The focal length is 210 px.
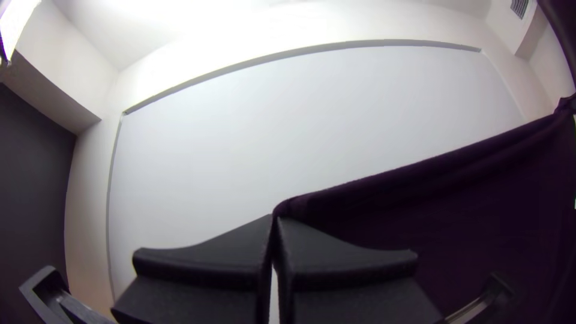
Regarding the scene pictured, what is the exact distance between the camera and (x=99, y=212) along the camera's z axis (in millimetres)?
721

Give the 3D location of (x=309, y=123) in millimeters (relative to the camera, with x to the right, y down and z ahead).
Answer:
(102, -122, 575)

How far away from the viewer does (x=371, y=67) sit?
59.0 centimetres

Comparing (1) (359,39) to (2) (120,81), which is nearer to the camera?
(1) (359,39)

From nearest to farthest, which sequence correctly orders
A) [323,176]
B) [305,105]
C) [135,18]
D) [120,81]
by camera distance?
[323,176], [305,105], [135,18], [120,81]

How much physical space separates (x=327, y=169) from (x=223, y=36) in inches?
29.87

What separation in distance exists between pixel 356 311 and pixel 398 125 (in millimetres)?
588

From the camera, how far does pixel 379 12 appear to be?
66.5 centimetres

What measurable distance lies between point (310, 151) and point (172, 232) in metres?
0.49

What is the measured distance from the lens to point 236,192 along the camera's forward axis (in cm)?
56.5

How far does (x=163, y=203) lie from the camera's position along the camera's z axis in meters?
0.62

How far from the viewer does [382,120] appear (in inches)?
20.27

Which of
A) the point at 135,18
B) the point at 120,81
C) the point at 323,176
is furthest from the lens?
the point at 120,81

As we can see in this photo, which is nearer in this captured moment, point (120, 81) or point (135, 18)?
point (135, 18)

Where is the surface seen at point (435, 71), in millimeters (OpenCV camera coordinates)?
(589, -342, 519)

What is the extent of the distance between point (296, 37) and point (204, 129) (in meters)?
0.50

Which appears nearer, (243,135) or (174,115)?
(243,135)

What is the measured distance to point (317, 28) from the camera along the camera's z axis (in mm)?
693

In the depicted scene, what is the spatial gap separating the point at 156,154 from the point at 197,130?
19.9 cm

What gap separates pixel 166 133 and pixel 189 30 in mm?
621

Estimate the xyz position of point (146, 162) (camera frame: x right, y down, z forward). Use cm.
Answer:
(-50.0, -1.2, 70.4)

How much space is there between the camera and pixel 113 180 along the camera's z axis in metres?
0.74

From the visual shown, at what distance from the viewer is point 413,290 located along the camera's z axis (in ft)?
0.11
